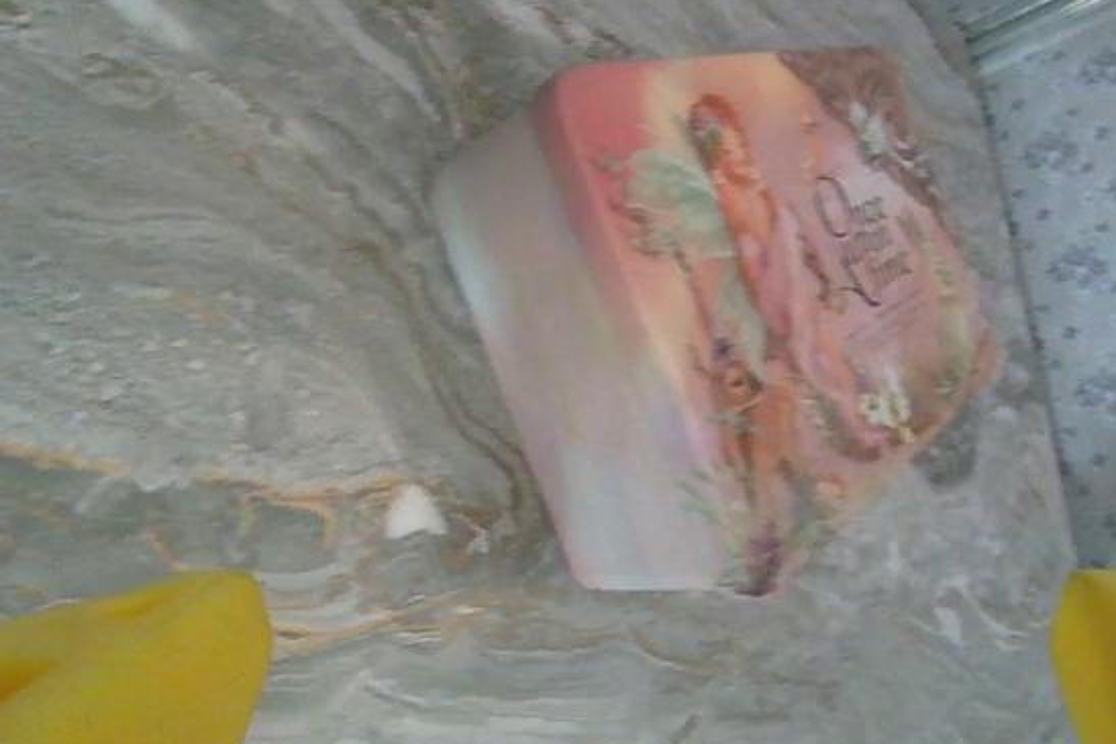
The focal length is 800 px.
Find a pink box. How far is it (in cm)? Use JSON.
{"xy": [721, 284], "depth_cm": 26.9}
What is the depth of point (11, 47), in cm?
21.7
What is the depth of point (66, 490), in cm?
20.3
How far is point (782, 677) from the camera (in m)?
0.372
